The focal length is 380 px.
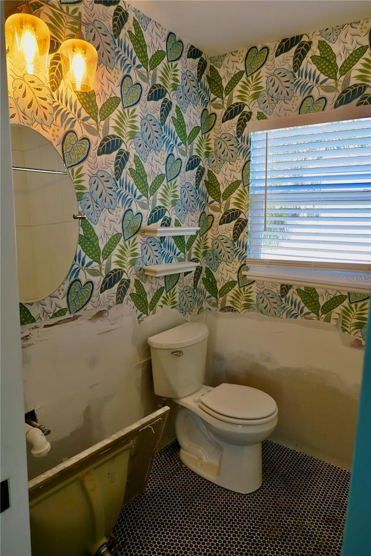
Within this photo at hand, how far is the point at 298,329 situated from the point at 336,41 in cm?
163

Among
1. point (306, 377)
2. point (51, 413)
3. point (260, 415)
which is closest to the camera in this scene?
point (51, 413)

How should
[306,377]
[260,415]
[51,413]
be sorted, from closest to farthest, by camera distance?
[51,413], [260,415], [306,377]

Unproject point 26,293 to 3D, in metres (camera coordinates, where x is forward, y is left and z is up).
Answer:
(1.52, 0.63, -0.06)

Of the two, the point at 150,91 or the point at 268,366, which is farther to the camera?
the point at 268,366

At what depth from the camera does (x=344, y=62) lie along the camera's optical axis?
6.69 ft

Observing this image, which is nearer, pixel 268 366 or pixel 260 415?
pixel 260 415

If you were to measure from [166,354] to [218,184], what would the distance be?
1.21 metres

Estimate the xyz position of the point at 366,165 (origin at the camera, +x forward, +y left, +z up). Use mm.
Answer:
(2064, -980, 609)

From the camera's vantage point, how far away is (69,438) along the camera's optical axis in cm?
180

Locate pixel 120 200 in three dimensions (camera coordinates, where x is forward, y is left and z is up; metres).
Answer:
(1.95, 0.33, 0.40)

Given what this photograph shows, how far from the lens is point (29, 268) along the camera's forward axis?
1.52 metres

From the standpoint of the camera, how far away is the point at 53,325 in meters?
1.67

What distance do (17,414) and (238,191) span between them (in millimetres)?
2069

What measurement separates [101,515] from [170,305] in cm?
118

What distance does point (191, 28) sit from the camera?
2.07 metres

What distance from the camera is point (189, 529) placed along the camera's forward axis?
73.1 inches

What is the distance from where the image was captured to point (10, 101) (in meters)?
1.39

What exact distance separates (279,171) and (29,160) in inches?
58.0

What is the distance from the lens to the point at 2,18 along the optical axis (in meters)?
0.66

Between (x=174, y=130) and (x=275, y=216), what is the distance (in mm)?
811

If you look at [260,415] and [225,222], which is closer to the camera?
[260,415]

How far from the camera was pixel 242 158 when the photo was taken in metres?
2.45
